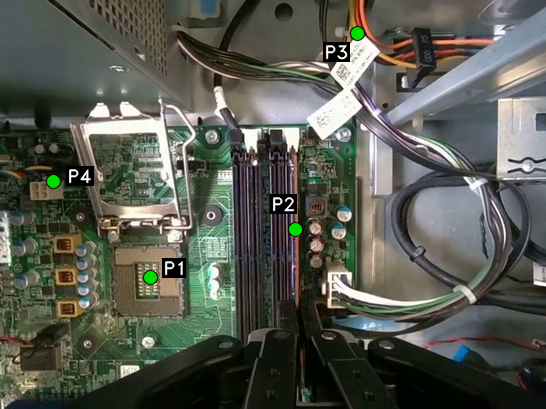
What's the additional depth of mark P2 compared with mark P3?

Approx. 30mm.

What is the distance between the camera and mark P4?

Approx. 187mm.

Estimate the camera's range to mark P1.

Approx. 192mm.

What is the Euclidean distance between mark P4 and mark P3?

Approx. 177mm.

